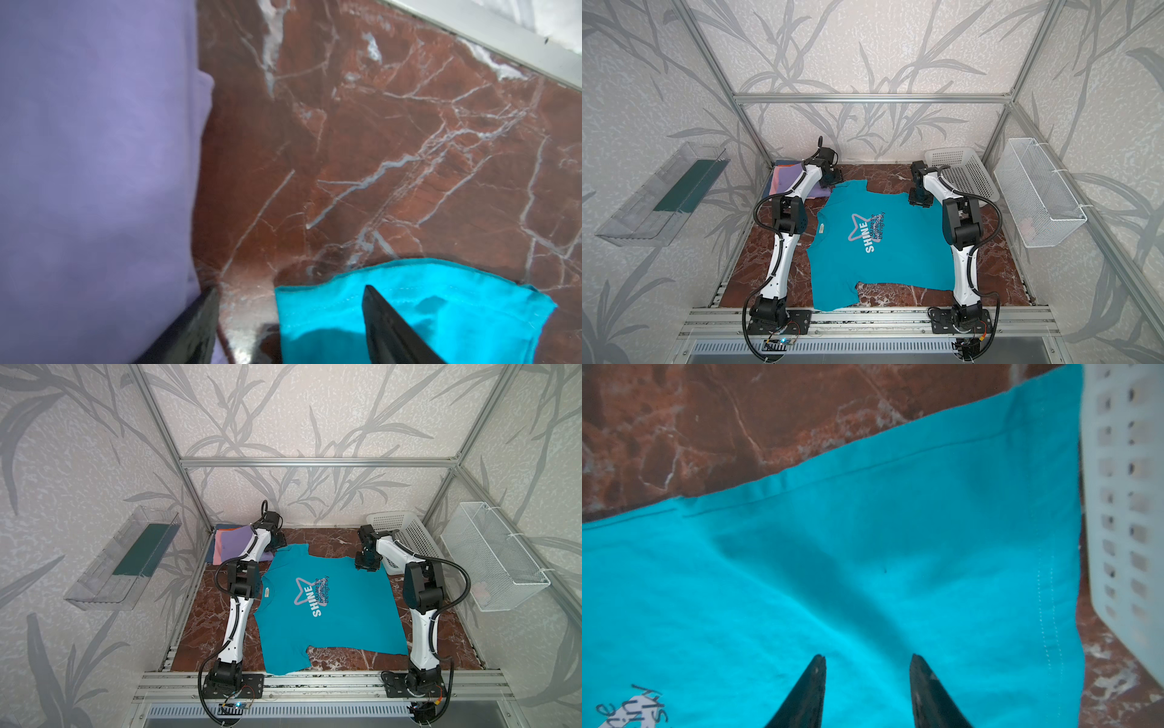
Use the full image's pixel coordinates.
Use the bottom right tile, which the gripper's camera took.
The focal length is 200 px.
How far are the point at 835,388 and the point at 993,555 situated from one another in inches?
4.39

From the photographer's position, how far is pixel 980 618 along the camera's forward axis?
0.120 m

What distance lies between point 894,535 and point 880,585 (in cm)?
2.9

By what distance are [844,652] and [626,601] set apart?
5.41 inches

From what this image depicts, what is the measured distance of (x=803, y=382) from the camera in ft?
0.308

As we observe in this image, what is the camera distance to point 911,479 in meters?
0.102

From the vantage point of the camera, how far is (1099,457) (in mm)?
92

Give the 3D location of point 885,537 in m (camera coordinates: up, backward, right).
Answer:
(0.005, -0.110, 0.011)

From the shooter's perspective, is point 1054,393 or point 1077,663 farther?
point 1077,663

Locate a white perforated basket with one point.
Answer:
[1123, 489]

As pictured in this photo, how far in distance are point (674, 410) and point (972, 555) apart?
0.541 feet

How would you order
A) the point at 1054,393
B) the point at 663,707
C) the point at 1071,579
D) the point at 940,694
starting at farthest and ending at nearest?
the point at 663,707 > the point at 1071,579 > the point at 1054,393 > the point at 940,694

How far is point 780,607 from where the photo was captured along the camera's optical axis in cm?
12.3

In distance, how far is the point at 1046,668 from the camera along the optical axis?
0.418ft

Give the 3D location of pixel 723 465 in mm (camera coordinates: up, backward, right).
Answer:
(39, -105, -73)

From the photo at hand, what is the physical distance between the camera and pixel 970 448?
0.097 metres

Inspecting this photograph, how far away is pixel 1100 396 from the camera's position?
0.090 m

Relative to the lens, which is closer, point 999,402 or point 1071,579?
point 999,402
